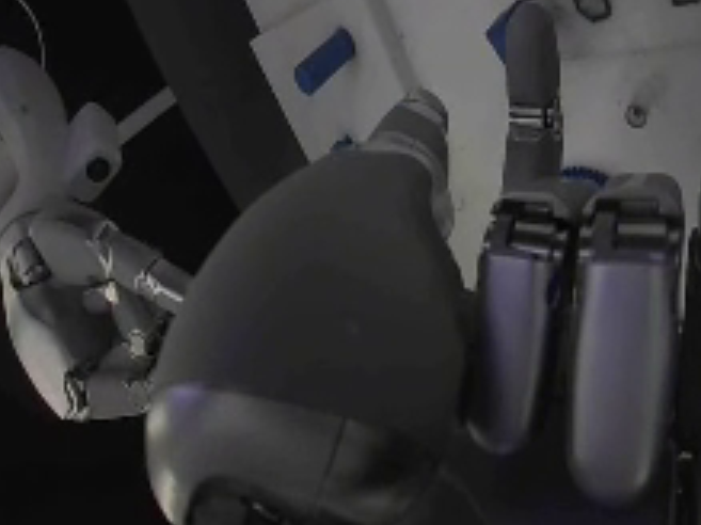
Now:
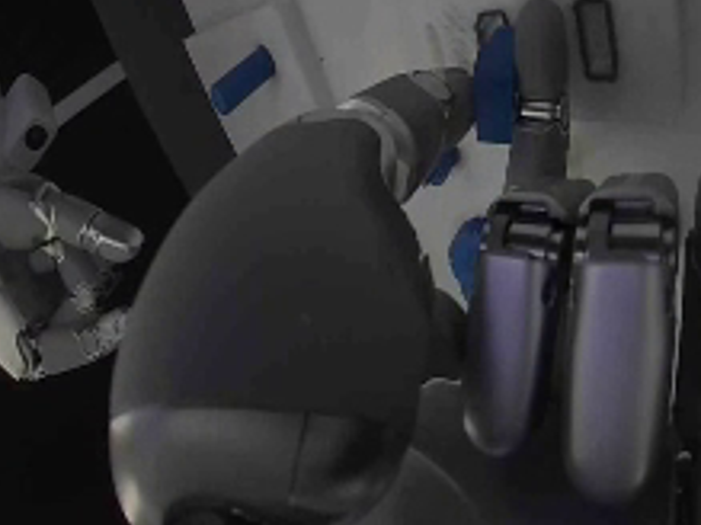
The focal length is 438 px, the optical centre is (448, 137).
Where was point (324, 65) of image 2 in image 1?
[405, 41]
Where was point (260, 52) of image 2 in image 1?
[340, 35]
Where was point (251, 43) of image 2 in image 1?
[329, 27]
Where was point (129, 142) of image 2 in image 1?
[173, 174]
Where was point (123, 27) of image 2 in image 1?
[170, 49]
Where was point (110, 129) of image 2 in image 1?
[153, 162]
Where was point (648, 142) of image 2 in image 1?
out of view
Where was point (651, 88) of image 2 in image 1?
out of view
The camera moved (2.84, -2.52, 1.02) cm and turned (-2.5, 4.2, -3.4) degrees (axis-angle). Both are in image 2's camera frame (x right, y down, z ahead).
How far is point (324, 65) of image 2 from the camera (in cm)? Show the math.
Match in image 1: (405, 41)
Lens distortion: too large to triangulate
Estimated depth ≈ 23.4 cm
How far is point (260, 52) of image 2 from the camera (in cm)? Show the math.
Match in image 1: (340, 35)
Lens distortion: too large to triangulate
Estimated depth ≈ 23.2 cm
